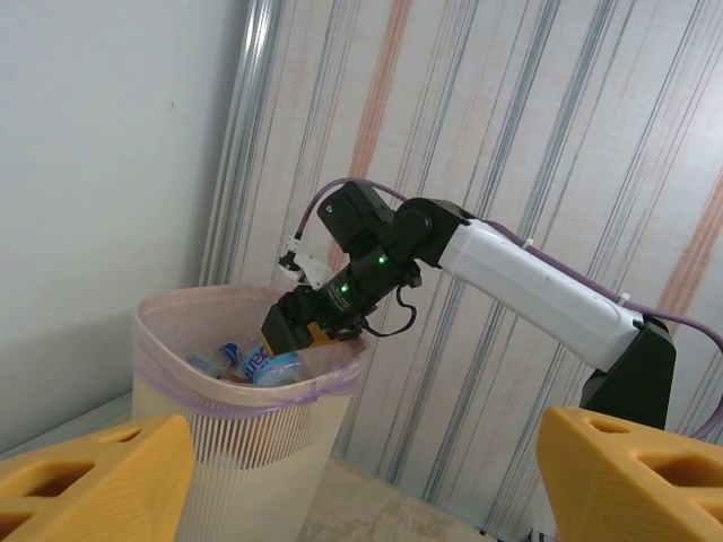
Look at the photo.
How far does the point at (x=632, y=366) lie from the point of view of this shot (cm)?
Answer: Close to 36.0 centimetres.
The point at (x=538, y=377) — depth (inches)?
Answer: That's 28.1 inches.
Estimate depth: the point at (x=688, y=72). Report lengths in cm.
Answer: I'd say 58.6 centimetres.
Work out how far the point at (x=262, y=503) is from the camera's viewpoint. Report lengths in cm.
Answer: About 48.6 centimetres.
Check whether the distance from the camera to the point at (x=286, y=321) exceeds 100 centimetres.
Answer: no
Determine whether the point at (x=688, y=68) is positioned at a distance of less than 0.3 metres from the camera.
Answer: no
